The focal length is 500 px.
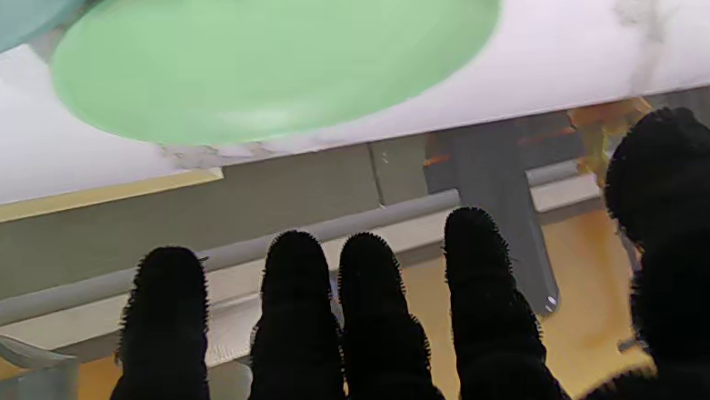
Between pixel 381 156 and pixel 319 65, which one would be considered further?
pixel 381 156

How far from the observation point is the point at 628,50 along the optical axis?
366mm

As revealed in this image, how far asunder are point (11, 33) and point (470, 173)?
0.415 m

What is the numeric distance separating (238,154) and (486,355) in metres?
0.312

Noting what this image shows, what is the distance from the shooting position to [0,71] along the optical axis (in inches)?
7.93

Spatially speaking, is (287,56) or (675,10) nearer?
(287,56)

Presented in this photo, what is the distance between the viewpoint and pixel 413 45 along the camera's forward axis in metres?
0.257

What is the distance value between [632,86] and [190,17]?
0.465 meters

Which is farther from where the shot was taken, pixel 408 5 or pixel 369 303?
pixel 408 5

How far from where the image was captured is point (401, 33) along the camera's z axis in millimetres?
247

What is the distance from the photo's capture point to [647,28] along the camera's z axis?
329mm

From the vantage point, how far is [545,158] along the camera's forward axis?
53.0cm

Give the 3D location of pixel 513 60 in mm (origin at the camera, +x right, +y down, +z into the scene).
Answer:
(108, -95, 331)

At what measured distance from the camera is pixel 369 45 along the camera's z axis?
9.94 inches

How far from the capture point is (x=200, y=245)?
42.4 centimetres

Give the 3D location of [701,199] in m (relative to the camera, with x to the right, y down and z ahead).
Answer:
(0.047, 0.000, 0.064)

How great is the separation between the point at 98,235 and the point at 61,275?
0.038 metres

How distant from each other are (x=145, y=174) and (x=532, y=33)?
28.9 centimetres

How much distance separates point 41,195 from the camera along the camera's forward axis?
37.1 cm

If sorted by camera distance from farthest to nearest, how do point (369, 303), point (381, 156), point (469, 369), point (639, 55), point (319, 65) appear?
point (381, 156) > point (639, 55) > point (319, 65) > point (369, 303) > point (469, 369)

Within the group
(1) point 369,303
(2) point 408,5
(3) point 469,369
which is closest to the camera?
(3) point 469,369

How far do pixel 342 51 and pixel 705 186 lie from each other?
210 mm

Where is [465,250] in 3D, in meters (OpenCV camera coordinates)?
(0.032, 0.015, 0.143)
